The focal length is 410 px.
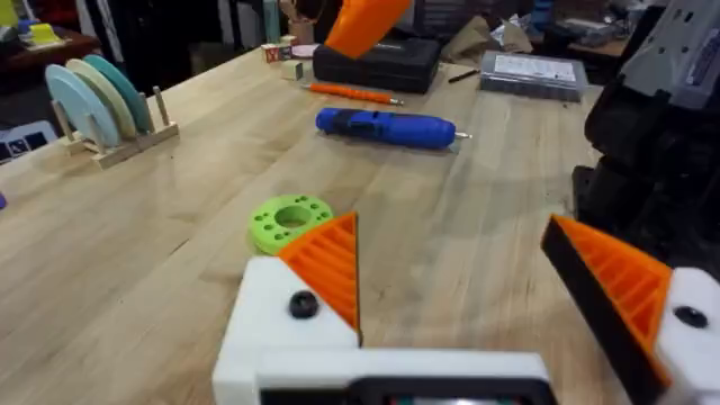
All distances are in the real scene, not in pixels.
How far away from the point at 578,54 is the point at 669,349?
1371 mm

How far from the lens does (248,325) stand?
124mm

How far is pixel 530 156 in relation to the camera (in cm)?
59.9

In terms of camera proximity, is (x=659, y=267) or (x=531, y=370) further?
(x=659, y=267)

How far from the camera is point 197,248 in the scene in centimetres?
41.8

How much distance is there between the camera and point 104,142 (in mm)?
535

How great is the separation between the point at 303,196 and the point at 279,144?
0.167 meters

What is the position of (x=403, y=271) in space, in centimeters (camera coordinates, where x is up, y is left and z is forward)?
(-6.4, -4.6, 40.2)

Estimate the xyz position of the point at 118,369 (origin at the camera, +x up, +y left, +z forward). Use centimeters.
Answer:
(-12.3, 18.0, 30.9)

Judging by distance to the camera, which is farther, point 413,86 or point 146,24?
point 146,24

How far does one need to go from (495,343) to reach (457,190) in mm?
226

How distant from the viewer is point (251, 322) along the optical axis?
12.5cm

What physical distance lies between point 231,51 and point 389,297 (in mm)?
2513

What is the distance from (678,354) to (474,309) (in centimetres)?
24.7

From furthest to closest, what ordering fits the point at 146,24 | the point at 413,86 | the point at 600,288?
the point at 146,24 → the point at 413,86 → the point at 600,288

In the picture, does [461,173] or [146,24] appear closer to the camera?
[461,173]

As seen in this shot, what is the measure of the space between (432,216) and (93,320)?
1.135 ft

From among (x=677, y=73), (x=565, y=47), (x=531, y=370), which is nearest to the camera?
(x=531, y=370)

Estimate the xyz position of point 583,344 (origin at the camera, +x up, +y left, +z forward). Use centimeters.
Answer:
(-11.5, -18.9, 34.2)

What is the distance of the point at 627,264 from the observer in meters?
0.165

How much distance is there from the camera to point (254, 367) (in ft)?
0.351

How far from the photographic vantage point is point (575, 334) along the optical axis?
13.77 inches

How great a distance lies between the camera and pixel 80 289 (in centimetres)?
37.0
